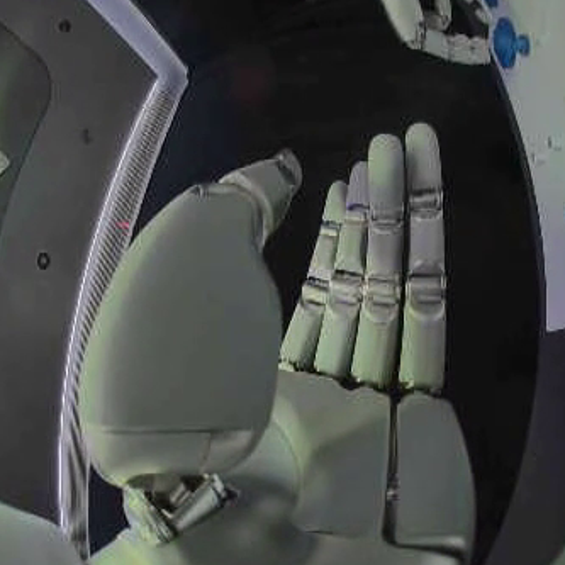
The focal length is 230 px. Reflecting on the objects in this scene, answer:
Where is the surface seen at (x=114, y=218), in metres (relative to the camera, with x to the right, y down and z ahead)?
(-0.934, -0.256, 1.045)

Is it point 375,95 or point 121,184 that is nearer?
point 375,95

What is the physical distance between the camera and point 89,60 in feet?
2.294

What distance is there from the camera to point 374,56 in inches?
24.52

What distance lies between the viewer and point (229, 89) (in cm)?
98.5

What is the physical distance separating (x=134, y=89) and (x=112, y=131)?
0.888 ft

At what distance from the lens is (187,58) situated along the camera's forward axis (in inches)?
46.77

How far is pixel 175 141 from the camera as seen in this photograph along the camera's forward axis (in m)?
1.152

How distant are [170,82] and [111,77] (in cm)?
43.7

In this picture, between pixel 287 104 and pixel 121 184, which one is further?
pixel 121 184

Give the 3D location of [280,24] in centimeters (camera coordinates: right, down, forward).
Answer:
(0.6, -105.4, 87.1)

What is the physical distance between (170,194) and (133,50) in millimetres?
826

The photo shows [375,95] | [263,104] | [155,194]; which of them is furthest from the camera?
[155,194]

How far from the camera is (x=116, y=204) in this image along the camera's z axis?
1041 millimetres

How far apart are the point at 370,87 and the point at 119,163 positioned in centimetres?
129.8

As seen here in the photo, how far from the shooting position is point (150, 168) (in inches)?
46.89

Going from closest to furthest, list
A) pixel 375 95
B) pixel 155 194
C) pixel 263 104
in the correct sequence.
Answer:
pixel 375 95
pixel 263 104
pixel 155 194

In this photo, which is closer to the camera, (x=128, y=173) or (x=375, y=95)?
(x=375, y=95)

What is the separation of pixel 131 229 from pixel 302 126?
3.482 ft

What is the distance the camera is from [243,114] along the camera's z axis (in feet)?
2.931

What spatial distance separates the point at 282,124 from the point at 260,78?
313mm

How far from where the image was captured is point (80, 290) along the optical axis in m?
0.932

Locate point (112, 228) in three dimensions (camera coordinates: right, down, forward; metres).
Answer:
(-0.937, -0.209, 1.042)
